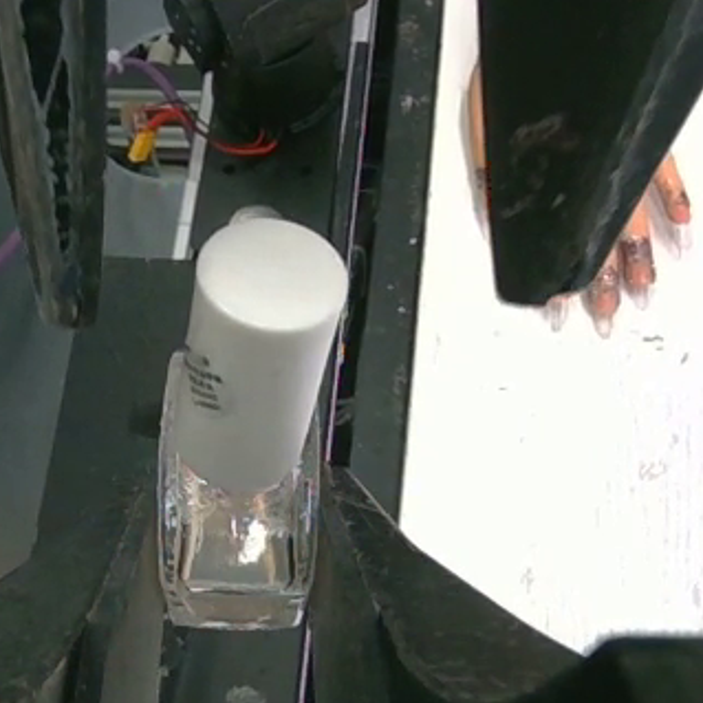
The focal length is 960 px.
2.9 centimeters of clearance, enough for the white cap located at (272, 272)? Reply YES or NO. YES
